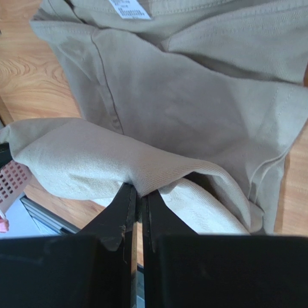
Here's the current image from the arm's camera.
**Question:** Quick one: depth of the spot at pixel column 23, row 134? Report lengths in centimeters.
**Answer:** around 24.4cm

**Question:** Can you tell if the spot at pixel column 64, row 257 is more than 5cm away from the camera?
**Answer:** no

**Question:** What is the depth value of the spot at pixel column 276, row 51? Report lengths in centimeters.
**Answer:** around 16.8cm

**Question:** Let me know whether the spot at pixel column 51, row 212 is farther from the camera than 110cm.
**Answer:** no

